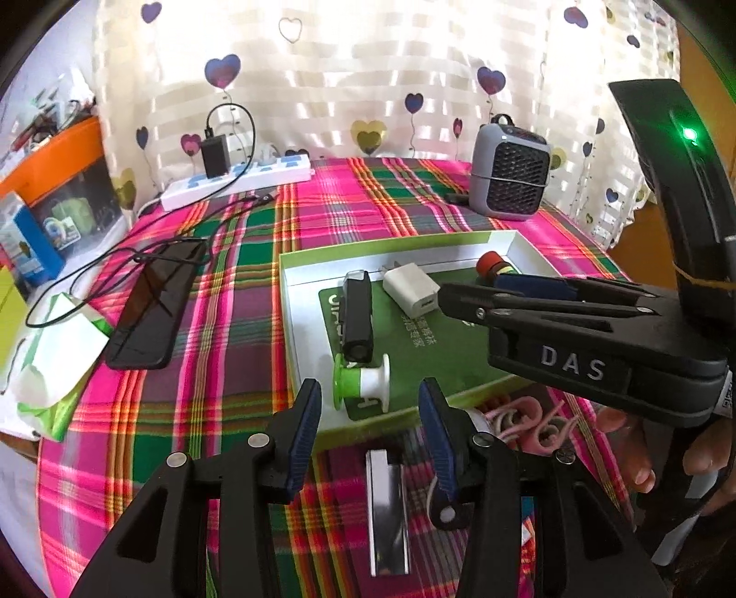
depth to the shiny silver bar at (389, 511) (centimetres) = 12.1
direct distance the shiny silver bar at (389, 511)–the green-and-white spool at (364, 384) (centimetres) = 7.2
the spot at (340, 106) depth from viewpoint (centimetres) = 40.7
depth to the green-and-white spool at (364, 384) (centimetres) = 15.2
